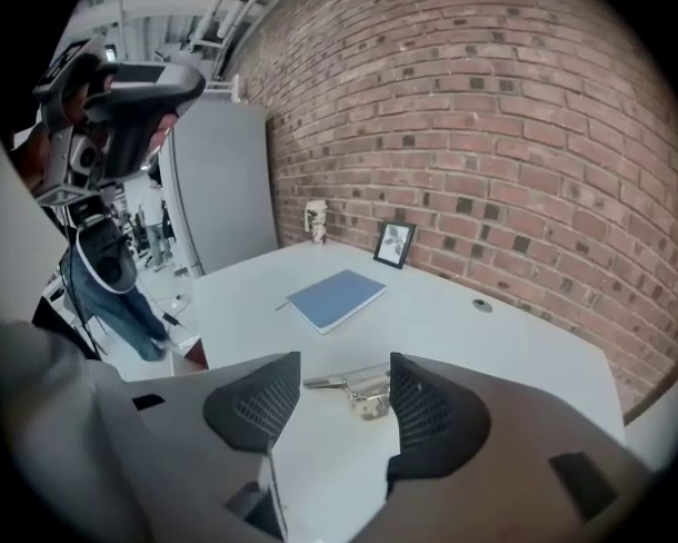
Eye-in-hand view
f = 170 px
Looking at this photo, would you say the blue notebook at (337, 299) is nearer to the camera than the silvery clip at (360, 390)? Nope
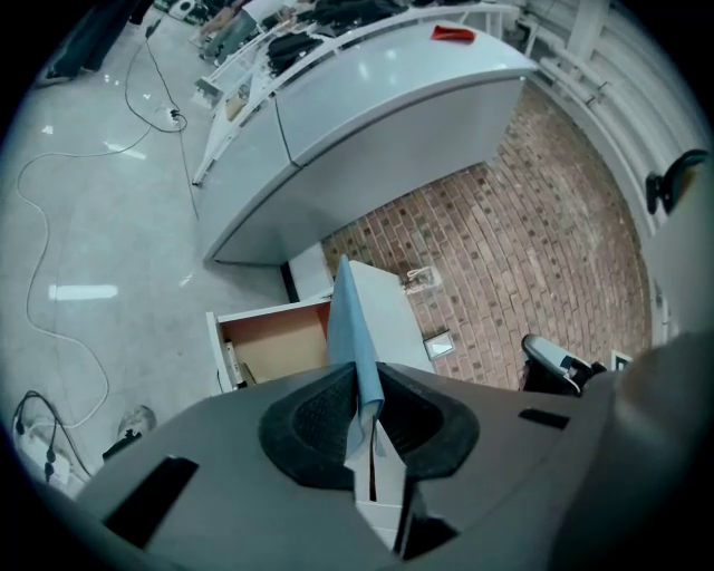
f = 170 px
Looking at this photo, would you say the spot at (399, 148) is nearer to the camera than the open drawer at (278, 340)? Nope
